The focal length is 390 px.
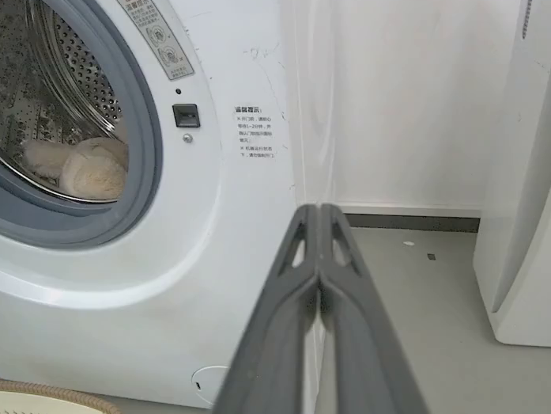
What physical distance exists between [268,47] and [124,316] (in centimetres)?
38.4

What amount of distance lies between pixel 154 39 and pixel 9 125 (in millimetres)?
427

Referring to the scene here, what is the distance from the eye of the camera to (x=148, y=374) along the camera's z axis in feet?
1.908

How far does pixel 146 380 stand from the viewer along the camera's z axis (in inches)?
23.26

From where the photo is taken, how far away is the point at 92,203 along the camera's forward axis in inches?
22.28

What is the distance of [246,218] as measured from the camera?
384 millimetres

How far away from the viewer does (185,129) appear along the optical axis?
37.0 cm

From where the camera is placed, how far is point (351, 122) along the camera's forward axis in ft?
2.783

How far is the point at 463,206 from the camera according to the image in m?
0.884

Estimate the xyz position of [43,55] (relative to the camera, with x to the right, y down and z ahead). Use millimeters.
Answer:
(-394, -258, 684)

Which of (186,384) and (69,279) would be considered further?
(186,384)

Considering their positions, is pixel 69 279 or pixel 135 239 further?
pixel 69 279

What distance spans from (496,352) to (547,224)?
0.913 feet

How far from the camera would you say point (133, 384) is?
60.7cm

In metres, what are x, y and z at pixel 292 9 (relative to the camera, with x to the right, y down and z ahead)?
(0.013, -0.152, 0.295)

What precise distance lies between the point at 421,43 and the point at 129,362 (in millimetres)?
742

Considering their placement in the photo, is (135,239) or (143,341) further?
(143,341)
